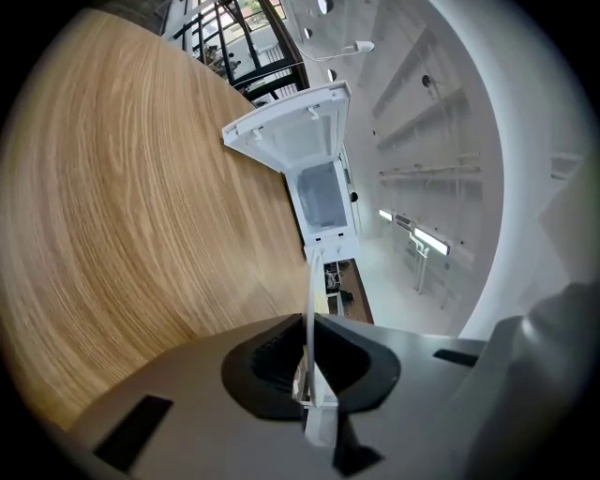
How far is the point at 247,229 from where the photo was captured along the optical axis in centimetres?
27.6

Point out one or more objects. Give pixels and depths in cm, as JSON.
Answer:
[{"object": "microwave", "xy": [318, 179], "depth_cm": 59.6}]

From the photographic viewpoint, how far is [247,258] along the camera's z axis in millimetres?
259

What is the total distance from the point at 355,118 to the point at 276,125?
22.625ft

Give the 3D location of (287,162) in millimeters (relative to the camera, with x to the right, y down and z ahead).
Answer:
(-50, -276, 445)

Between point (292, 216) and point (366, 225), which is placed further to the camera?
point (366, 225)

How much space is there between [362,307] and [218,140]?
12.780ft

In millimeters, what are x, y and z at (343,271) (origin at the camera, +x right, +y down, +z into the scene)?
(1459, 987, 4813)

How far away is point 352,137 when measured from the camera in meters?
4.95

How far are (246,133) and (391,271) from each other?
188.41 inches

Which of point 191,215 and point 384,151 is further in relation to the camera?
point 384,151

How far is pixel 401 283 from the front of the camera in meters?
3.36

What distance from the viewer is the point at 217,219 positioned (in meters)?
0.20

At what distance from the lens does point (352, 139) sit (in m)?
4.99

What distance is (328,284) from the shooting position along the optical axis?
3.42 m

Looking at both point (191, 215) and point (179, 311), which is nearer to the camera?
point (179, 311)

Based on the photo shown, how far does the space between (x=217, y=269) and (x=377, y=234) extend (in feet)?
23.10

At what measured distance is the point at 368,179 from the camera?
5.55 meters
